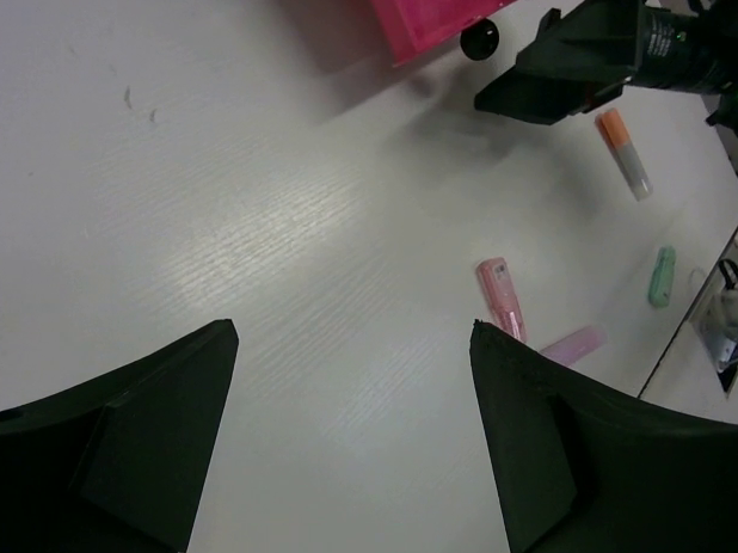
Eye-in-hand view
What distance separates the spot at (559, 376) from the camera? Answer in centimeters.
About 9.6 cm

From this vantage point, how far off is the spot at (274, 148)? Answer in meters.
About 0.334 m

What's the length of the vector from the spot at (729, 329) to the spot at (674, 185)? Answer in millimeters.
About 198 mm

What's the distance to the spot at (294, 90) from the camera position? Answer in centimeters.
About 34.9 cm

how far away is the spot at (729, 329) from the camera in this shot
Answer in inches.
About 23.3 in

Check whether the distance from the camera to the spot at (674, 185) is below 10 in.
No

